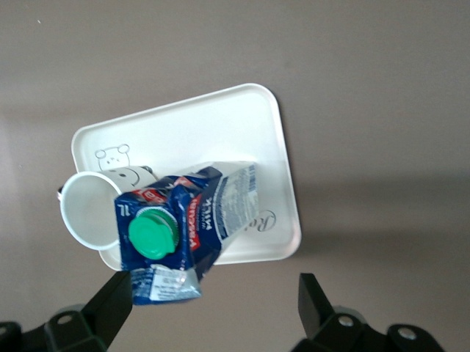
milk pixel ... (183, 231)
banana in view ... false
